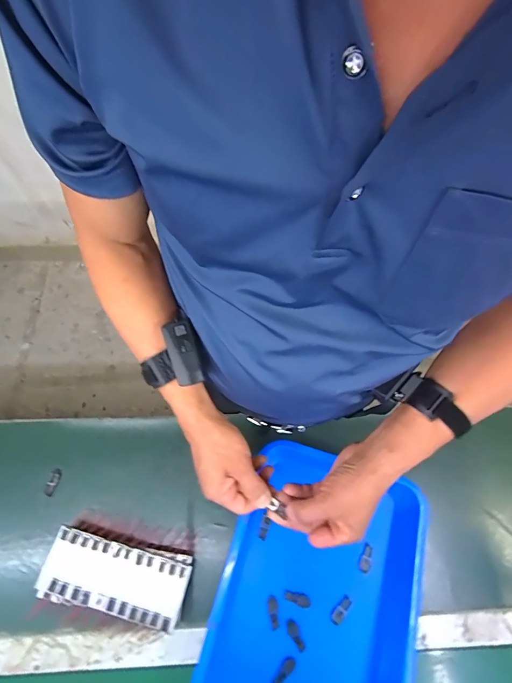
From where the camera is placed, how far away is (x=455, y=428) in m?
0.346

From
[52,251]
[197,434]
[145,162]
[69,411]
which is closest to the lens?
[145,162]

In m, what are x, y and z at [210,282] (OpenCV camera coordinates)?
(-0.040, -0.052, 0.301)

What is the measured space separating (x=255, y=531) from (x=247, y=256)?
0.449 metres

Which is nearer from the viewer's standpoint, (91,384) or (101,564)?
(101,564)

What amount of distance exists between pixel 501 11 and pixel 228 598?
60.5 centimetres

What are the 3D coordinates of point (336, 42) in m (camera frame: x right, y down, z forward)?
(0.032, -0.120, 0.138)

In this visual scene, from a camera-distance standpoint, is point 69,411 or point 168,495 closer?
point 168,495

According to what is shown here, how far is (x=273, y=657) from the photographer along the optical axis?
470 mm

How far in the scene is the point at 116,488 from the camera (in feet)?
1.820

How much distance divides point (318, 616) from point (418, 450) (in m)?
0.327

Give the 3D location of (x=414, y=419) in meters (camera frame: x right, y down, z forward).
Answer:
(0.165, 0.082, 0.357)

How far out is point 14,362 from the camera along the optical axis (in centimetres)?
139.7

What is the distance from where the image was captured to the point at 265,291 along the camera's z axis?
0.910ft

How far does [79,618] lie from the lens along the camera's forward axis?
0.475 meters

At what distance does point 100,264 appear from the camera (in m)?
0.357

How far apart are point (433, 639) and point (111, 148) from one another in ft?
2.327

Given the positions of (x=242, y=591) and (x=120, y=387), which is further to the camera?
(x=120, y=387)

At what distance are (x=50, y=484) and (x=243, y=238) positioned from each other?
1.771 feet

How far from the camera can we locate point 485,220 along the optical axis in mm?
183

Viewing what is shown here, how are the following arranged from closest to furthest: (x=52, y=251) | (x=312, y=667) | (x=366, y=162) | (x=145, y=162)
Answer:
(x=366, y=162)
(x=145, y=162)
(x=312, y=667)
(x=52, y=251)

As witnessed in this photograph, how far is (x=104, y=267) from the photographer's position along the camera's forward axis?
14.01 inches

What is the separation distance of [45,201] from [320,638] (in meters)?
1.596
